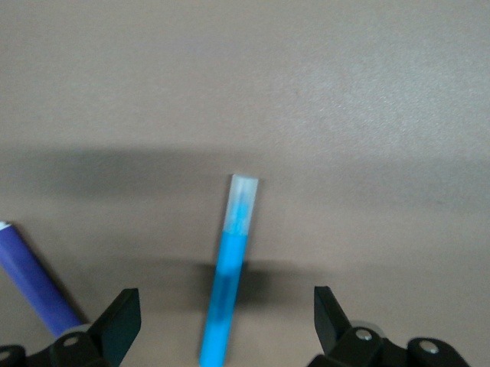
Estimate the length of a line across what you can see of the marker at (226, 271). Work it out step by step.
Actual size ≈ 1.5 cm
Edge pixels: (215, 270), (240, 274)
Size in pixels = √((240 − 215)² + (274 − 270)²) = 25 px
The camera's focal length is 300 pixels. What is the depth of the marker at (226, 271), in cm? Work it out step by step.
Depth = focal length × actual size ÷ size in pixels = 300 × 1.5 ÷ 25 = 18.0 cm
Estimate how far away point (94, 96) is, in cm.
17.5
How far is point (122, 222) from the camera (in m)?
0.186
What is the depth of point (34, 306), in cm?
18.3
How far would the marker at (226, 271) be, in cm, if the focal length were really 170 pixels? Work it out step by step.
Depth = focal length × actual size ÷ size in pixels = 170 × 1.5 ÷ 25 = 10.2 cm
